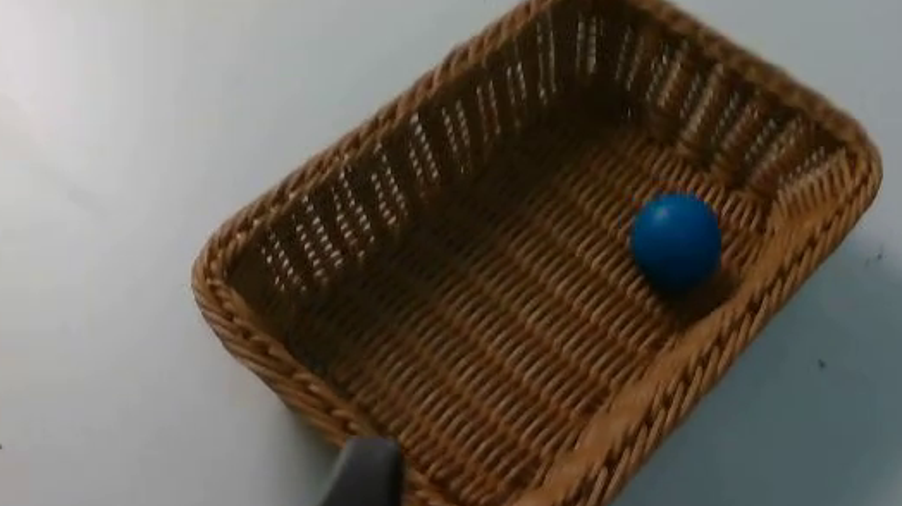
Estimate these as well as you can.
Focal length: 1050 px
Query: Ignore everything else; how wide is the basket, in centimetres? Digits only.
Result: 19.8
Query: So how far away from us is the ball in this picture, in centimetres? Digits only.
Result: 48.8
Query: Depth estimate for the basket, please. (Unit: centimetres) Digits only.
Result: 49.7
